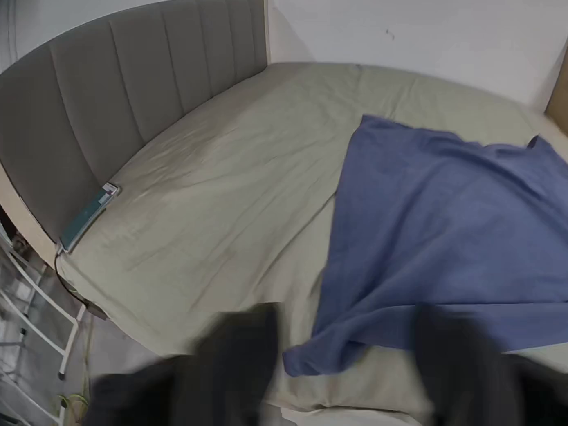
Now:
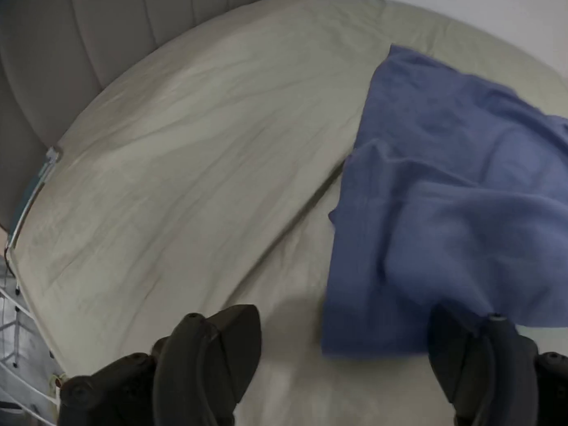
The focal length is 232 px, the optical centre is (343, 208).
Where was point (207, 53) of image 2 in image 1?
[233, 125]
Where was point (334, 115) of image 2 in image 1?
[326, 169]
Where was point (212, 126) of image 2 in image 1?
[253, 177]
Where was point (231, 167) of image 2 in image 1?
[270, 199]
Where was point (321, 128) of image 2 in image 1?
[318, 177]
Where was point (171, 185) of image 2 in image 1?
[233, 209]
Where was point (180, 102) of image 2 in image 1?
[225, 161]
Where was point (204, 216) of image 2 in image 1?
[258, 224]
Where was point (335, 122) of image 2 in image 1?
[327, 173]
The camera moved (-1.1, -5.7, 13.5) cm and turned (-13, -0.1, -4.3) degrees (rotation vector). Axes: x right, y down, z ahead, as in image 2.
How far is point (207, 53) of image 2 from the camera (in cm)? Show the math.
Match in image 1: (233, 125)
Lens distortion: too large to triangulate
Depth by eye ≈ 28.2 cm
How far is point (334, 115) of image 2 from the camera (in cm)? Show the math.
Match in image 1: (326, 169)
Lens distortion: small
With the camera's turn undone = (326, 169) rotated by (13, 0.1, 4.3) degrees = (331, 110)
Disparity in y = 110 - 115 = -5 px, too small to triangulate
Depth by eye ≈ 20.5 cm
